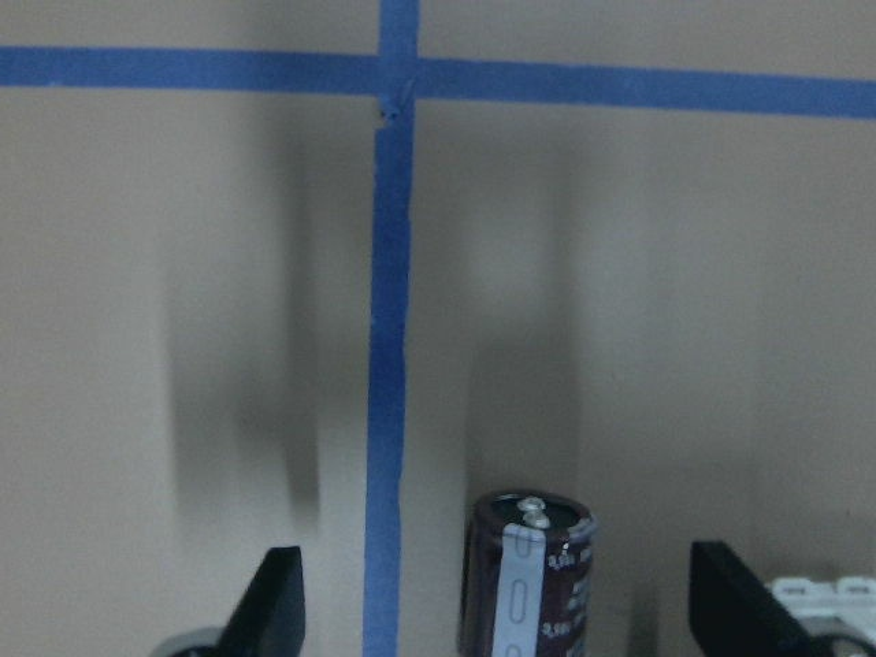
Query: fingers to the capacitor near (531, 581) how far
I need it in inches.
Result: 0.8
